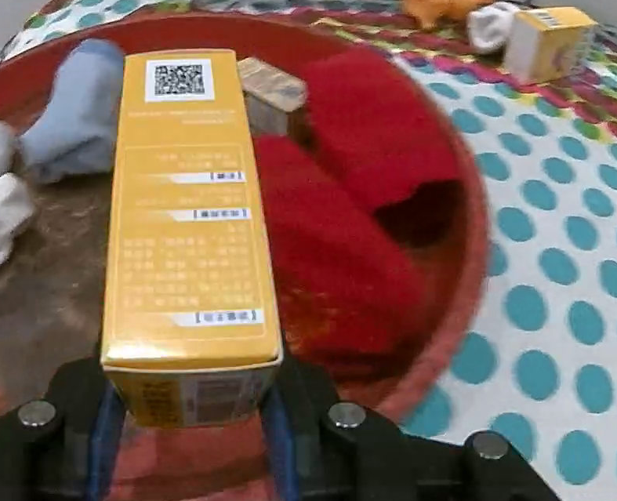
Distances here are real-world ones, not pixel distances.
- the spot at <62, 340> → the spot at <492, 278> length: 20.4 centimeters.
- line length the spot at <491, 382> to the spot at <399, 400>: 6.8 centimeters.
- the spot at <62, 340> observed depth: 19.1 centimeters.
